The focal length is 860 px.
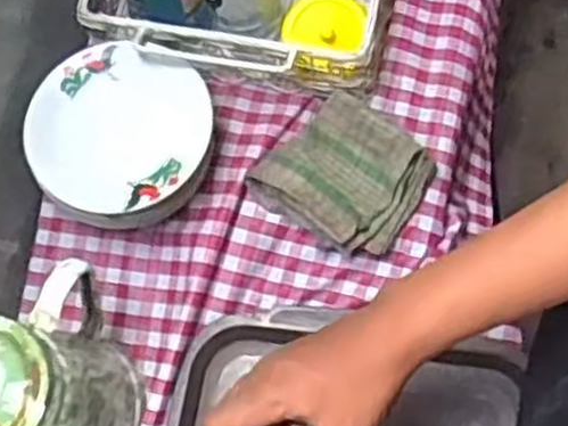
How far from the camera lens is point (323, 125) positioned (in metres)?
0.737

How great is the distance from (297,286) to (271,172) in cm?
10.0

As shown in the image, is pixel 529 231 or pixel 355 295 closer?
pixel 529 231

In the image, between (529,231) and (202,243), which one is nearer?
(529,231)

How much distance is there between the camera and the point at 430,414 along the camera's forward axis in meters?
0.698

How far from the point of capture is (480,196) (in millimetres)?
807

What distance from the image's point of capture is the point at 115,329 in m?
0.751

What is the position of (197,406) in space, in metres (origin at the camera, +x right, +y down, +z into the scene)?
(-0.071, 0.160, 0.735)

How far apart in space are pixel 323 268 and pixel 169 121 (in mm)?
178

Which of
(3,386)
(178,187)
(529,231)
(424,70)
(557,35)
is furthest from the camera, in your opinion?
(557,35)

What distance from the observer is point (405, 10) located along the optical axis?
77.5 cm

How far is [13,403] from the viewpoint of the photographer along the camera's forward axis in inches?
21.30

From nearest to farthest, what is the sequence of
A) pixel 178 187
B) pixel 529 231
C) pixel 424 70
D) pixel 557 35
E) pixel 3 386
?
pixel 529 231 < pixel 3 386 < pixel 178 187 < pixel 424 70 < pixel 557 35

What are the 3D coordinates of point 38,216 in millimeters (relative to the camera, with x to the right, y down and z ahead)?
(-214, 3, 767)

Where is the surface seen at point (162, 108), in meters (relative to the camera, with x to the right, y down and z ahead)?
(-0.100, -0.086, 0.711)

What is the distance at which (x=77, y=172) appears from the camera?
0.694 meters

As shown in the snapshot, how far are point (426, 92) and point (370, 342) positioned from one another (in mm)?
311

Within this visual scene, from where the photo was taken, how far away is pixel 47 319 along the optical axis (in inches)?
23.90

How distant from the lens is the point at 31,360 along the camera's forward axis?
1.824ft

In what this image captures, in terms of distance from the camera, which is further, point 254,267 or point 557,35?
point 557,35

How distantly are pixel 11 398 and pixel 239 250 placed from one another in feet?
0.797

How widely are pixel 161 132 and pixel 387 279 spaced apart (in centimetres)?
22.3

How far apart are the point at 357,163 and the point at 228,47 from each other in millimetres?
148
